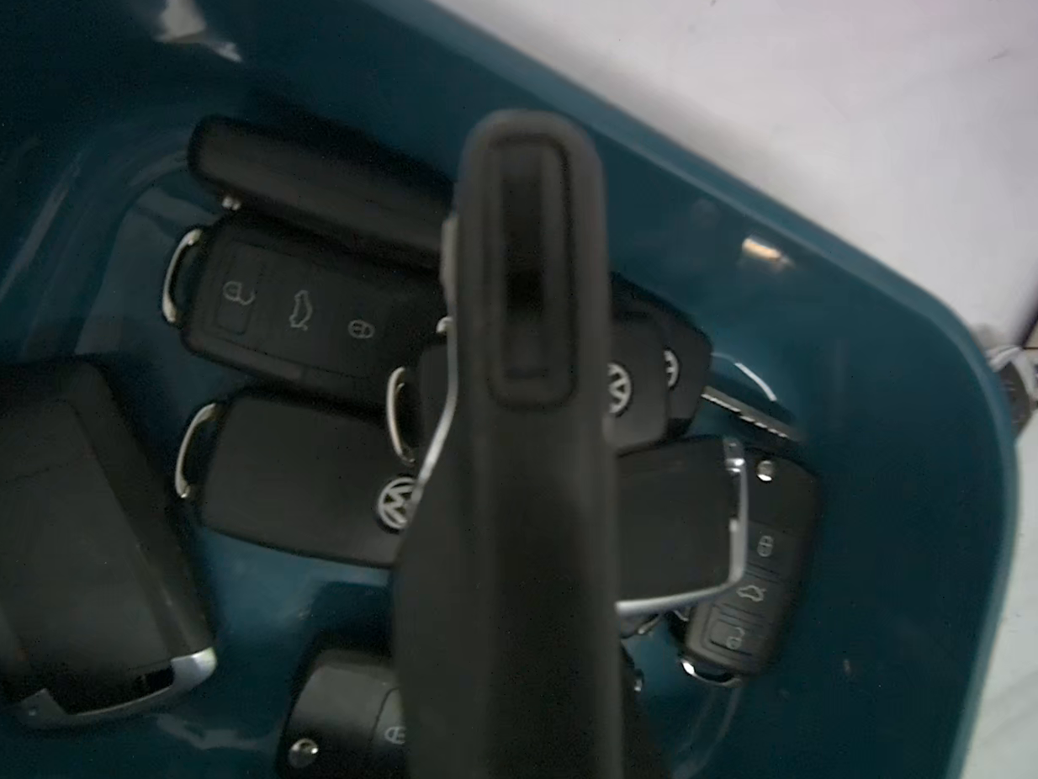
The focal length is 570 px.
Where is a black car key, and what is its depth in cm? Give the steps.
Position in the image: (306, 315)
Edges: (276, 378), (322, 239)
Apparent size = sqrt((322 - 276)^2 + (378 - 239)^2) = 146 px
Actual size ≈ 3.1 cm
Depth = focal length * actual size / apparent size = 570 * 3.1 / 146 = 12.1 cm
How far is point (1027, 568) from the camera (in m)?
0.238
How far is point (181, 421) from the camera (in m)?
0.135
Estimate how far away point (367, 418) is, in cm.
13.1
